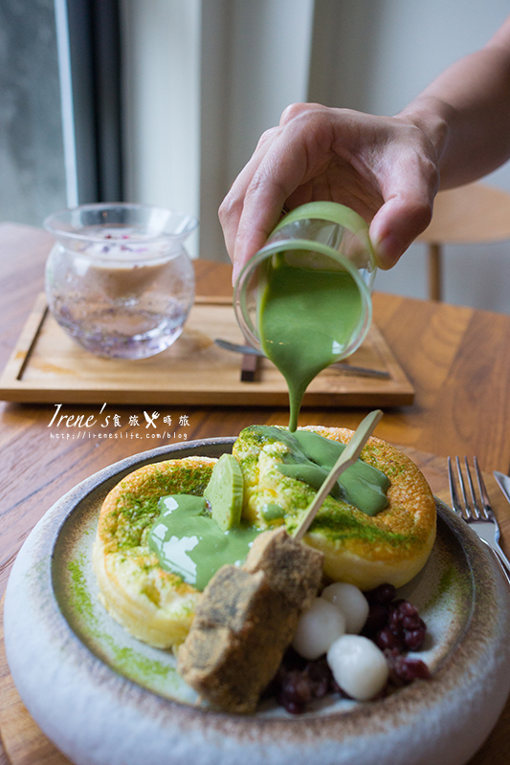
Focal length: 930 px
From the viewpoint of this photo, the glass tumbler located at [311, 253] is 0.430 meters away.
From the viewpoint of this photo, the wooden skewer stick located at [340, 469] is 0.398 meters away.
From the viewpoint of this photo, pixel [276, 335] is 0.444 meters away.
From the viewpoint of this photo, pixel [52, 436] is 0.558 meters away.
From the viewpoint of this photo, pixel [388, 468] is 0.456 meters away.
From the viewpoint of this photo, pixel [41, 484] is 0.506 meters away.
